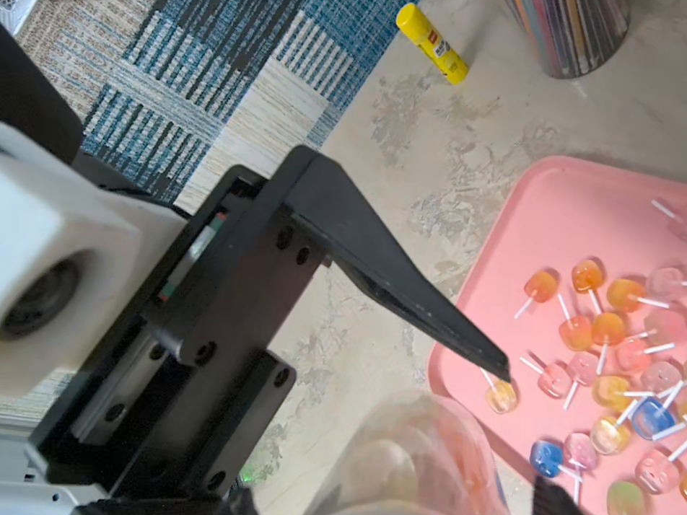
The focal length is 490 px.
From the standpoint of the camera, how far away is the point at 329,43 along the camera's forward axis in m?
0.694

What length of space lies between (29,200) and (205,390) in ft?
0.303

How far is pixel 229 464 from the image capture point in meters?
0.180

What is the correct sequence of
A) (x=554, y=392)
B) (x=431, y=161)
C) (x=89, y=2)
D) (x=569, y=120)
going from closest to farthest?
(x=554, y=392) < (x=569, y=120) < (x=431, y=161) < (x=89, y=2)

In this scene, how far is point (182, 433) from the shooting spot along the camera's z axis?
0.531 ft

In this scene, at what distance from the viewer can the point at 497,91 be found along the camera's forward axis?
48.2cm

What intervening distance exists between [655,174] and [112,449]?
1.221ft

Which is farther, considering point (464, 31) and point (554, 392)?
point (464, 31)

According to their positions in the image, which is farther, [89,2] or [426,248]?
[89,2]

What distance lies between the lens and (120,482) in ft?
0.494

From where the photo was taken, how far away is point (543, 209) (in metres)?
0.395

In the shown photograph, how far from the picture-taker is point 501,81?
1.587 feet

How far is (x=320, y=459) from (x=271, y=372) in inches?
13.82

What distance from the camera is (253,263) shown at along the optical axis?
143 mm

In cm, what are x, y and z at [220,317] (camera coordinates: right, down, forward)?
(-3.3, 1.5, 14.2)

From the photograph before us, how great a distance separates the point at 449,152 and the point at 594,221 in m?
0.182

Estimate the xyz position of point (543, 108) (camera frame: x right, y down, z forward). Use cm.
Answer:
(18.9, -13.0, 43.4)

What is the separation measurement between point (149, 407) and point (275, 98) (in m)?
0.612

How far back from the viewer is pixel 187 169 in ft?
2.351

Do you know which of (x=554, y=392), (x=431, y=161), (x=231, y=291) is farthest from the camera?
(x=431, y=161)

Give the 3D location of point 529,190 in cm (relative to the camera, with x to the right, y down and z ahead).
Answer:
(16.5, -5.5, 41.1)

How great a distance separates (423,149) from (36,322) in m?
0.487

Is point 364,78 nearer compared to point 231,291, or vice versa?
point 231,291
